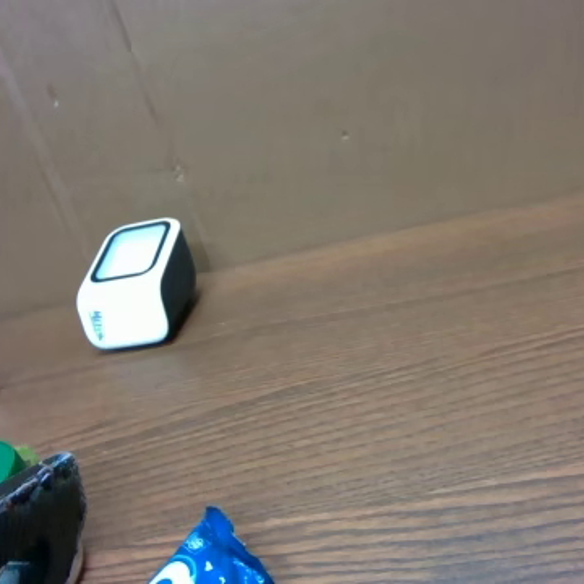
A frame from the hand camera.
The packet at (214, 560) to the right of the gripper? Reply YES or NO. NO
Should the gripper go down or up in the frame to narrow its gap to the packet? down
